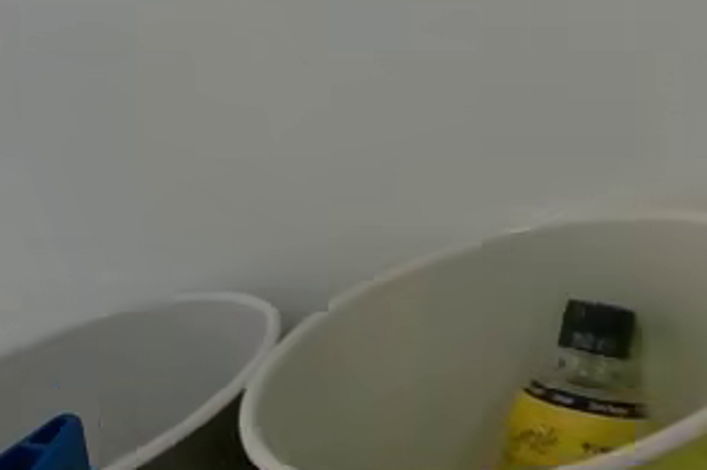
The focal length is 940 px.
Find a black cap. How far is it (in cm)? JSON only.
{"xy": [581, 327], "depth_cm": 38.9}
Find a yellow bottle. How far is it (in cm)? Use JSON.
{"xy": [593, 389], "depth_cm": 38.1}
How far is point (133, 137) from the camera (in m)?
0.475
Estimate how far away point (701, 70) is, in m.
0.395
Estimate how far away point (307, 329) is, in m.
0.385
